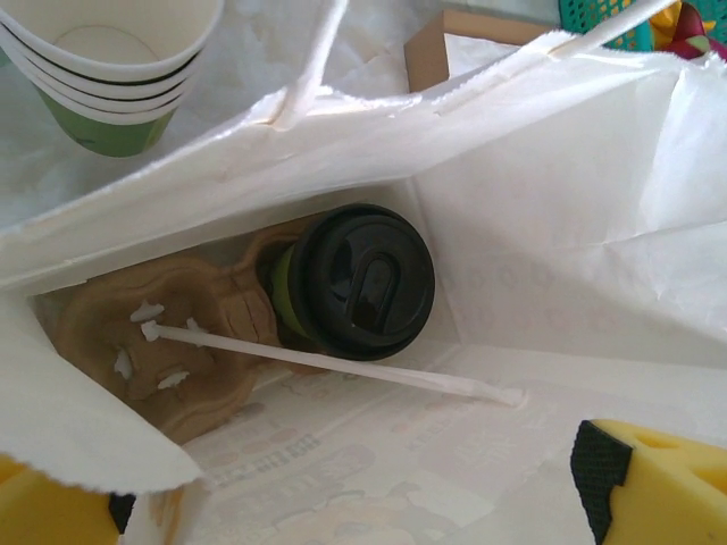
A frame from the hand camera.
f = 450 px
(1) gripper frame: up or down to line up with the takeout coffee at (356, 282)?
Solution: down
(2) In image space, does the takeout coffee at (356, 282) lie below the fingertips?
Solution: nope
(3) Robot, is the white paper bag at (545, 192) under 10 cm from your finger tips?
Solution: nope
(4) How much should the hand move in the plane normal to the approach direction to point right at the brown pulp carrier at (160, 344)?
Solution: 13.2 cm to the left; 9.9 cm down
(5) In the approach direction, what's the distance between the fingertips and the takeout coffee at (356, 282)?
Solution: 14.0 cm
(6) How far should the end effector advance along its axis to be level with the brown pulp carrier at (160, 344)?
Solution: 17.6 cm
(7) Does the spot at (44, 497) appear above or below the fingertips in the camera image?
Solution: below
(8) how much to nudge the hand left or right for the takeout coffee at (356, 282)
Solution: 0.2 cm to the left
